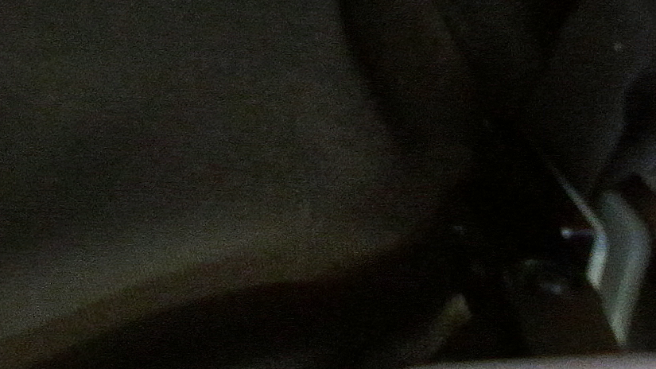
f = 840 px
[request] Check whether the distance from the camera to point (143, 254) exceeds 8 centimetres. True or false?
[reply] true
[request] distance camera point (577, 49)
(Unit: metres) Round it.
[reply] approximately 0.17 metres
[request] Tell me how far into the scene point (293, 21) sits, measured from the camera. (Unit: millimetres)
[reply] approximately 188 millimetres
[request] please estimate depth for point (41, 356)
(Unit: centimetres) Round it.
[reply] approximately 19 centimetres
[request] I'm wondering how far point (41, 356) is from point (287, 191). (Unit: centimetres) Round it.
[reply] approximately 7 centimetres
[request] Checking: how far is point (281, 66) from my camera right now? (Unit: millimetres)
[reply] approximately 188 millimetres
